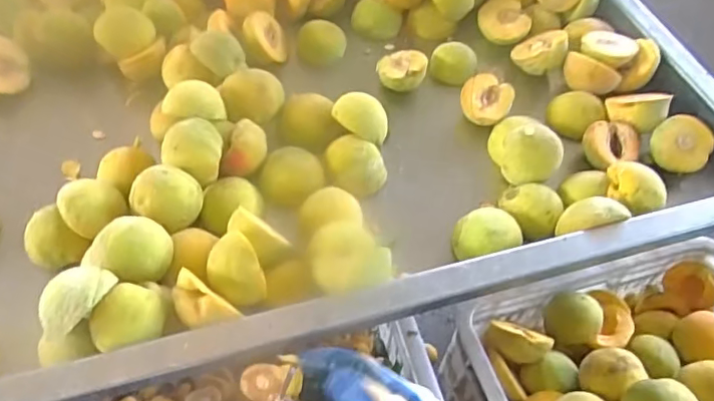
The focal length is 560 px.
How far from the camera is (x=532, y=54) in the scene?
615 mm

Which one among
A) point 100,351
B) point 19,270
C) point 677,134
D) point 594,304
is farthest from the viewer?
point 594,304

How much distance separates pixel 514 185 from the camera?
1.754 ft

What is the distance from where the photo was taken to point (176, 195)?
0.47 m

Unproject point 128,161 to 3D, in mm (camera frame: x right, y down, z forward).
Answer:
(-206, -35, 511)

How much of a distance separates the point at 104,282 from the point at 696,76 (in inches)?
23.19

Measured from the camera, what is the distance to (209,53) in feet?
1.83

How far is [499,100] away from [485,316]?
241 millimetres

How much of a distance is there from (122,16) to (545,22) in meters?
0.47

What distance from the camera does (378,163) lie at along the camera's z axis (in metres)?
0.53

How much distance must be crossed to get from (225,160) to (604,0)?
48.4cm

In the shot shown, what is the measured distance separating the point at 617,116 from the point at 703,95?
8.7cm

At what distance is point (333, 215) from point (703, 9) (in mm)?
1580

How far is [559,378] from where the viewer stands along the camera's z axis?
59.5 cm

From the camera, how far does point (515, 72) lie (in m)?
0.66

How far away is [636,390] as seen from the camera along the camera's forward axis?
1.757 ft

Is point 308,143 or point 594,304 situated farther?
point 594,304

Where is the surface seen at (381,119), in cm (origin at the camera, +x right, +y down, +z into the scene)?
(2.4, -7.8, 54.3)

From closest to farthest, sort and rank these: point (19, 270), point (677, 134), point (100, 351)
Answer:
point (100, 351), point (19, 270), point (677, 134)

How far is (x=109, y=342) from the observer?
39.6cm

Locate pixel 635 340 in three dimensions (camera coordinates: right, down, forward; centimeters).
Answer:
(31.3, 15.7, 63.5)

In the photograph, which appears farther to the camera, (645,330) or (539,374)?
(645,330)

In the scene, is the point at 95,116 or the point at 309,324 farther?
the point at 95,116
